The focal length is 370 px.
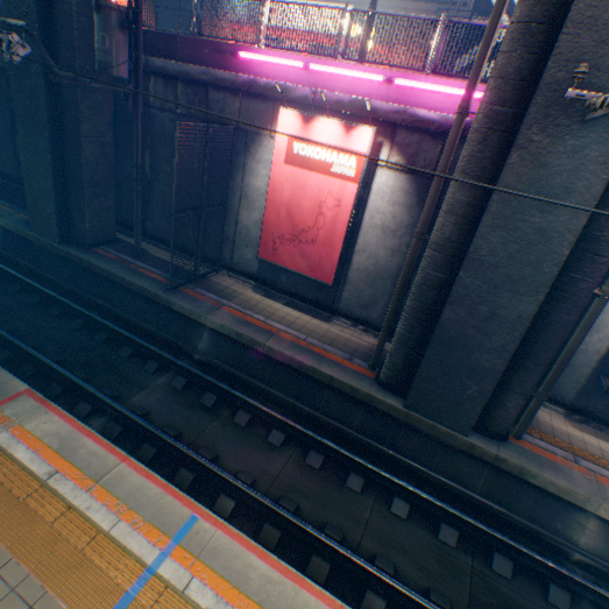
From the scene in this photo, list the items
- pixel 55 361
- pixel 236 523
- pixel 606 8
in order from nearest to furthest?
pixel 606 8 → pixel 236 523 → pixel 55 361

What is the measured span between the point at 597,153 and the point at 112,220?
13916 millimetres

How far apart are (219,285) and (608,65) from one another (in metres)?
10.6

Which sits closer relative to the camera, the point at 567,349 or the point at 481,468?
the point at 567,349

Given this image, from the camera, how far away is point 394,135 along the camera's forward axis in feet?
31.1

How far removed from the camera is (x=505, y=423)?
28.1 feet

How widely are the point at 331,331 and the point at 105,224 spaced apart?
29.6 ft

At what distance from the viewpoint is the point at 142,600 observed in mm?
4733

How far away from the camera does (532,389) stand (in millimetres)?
8492

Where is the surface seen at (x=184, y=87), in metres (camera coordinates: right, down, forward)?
(-3.83, -6.89, 11.56)

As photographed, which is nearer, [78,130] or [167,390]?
[167,390]

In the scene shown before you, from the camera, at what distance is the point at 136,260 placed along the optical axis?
12.9m

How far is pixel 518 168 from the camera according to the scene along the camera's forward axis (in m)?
6.40

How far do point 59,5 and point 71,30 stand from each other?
61cm

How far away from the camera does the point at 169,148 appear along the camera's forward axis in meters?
12.7

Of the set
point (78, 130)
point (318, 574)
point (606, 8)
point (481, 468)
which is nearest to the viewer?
point (606, 8)

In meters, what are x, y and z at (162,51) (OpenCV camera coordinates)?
(-4.67, -8.27, 11.85)

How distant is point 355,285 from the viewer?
1145 cm

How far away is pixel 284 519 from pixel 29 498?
4201mm

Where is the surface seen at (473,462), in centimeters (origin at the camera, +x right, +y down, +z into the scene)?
(383, 360, 870)

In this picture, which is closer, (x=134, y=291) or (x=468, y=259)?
(x=468, y=259)

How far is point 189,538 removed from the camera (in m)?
5.49

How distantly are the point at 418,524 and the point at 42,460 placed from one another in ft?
23.3
